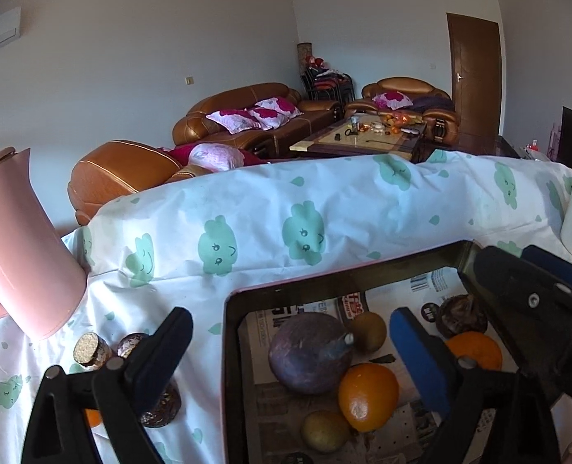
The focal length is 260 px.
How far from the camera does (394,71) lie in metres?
3.246

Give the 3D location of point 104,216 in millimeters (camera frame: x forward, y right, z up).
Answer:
(273, -240, 23)

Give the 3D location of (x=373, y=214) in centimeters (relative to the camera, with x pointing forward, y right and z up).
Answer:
(25.4, 9.1, 1.9)

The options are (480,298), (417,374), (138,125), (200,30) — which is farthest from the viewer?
(200,30)

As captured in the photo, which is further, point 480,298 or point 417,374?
point 480,298

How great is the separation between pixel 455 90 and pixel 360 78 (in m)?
1.625

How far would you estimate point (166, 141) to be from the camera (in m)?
2.288

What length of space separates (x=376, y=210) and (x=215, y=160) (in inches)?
43.95

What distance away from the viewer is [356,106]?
3.096 m

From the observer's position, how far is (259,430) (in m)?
0.120

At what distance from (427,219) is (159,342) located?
0.885 ft

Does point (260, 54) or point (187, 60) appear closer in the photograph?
point (187, 60)

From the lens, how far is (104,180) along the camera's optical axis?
951mm

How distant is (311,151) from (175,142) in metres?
1.569

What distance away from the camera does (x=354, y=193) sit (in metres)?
0.254

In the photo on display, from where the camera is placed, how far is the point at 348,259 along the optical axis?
23.3cm

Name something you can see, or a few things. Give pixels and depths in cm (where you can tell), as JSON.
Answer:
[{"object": "yellowish fruit", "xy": [325, 430], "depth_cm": 10.1}, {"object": "newspaper-lined tray", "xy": [231, 329]}, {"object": "dark wrinkled fruit", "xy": [459, 315], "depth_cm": 14.0}, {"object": "pink kettle", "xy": [16, 246]}, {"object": "purple round fruit", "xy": [308, 354], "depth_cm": 12.3}, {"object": "kiwi", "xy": [368, 331], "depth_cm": 15.2}]

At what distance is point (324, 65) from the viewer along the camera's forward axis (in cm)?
359.8
